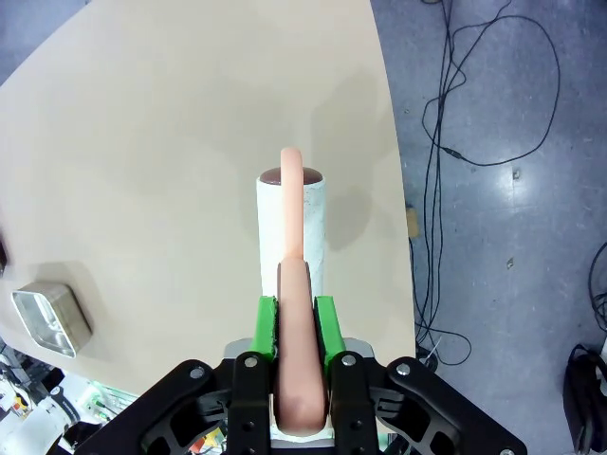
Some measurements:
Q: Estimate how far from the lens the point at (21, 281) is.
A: Close to 53.9 cm.
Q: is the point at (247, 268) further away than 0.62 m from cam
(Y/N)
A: N
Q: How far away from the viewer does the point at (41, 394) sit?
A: Roughly 142.9 cm.
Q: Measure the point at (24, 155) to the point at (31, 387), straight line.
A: Roughly 182.9 cm in a straight line.
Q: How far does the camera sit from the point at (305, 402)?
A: Roughly 10.3 cm.
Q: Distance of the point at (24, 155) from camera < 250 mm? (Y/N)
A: N
